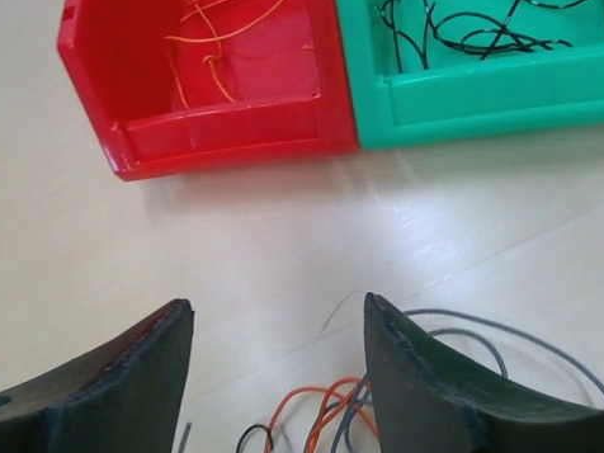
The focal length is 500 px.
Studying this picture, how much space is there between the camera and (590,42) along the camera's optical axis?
22.4 centimetres

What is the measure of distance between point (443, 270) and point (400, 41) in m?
0.12

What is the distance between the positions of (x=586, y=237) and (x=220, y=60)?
20.3cm

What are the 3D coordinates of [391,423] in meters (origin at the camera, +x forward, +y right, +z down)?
(0.107, 0.019, 0.043)

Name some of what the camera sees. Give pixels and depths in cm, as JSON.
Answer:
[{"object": "red bin", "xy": [229, 132], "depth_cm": 22.3}, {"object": "green bin", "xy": [508, 88], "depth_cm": 19.2}]

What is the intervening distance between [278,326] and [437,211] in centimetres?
8.8

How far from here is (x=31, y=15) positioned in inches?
13.80

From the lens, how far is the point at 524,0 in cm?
24.2

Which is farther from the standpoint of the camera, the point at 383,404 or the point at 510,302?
the point at 510,302

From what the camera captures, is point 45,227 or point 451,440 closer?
point 451,440

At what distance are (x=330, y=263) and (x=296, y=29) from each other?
13.1 cm

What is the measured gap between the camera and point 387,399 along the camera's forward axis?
0.11 metres

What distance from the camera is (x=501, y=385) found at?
0.267 ft

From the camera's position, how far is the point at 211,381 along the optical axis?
0.747 ft

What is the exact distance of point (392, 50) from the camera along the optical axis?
0.25m

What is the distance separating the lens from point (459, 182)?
22.6 centimetres

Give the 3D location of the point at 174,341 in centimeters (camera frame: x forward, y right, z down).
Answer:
(12.3, -3.2, 2.9)

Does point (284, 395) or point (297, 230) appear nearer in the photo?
point (284, 395)
